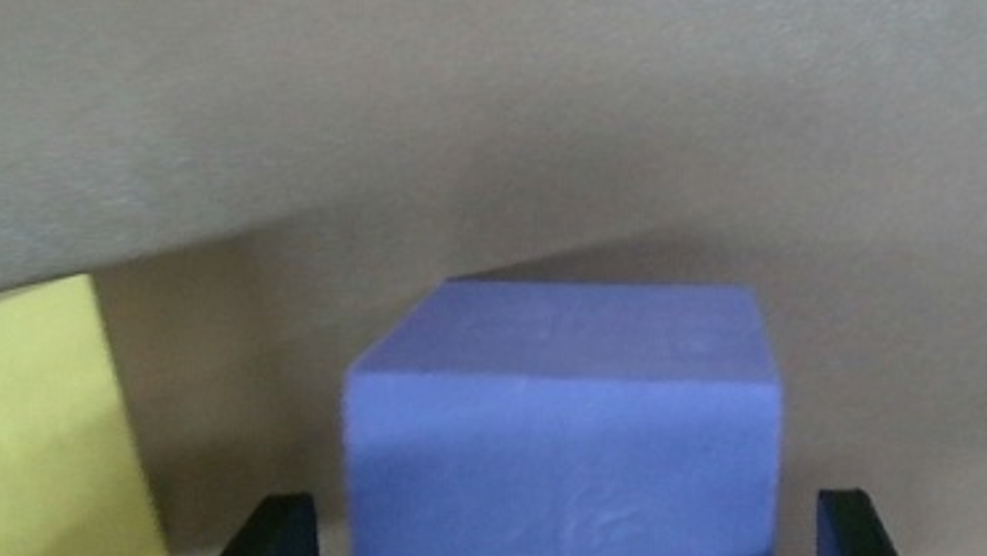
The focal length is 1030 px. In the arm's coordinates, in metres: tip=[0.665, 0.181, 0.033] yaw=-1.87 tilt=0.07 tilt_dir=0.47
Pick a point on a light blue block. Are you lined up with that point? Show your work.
Light blue block: at (565, 445)
Where the gripper would land: (566, 525)
Gap right in the image: about 0.003 m
Gap up in the image: about 0.022 m
Image right, in the arm's axes = (cos(yaw), sin(yaw)) = (cos(-1.87), sin(-1.87)) = (-0.295, -0.956)
Image up, in the arm's axes = (-sin(yaw), cos(yaw)) = (0.956, -0.295)
Move = gap right * image right + gap up * image up = 0.003 * (-0.295, -0.956) + 0.022 * (0.956, -0.295) = (0.020, -0.009) m
New position = tip + move = (0.665, 0.181) + (0.020, -0.009) = (0.685, 0.172) m
Distance to move = sqrt(0.020^2 + (-0.009)^2) = 0.022 m
Lined up (within 0.02 m)? 0.022 >= 0.02, so no
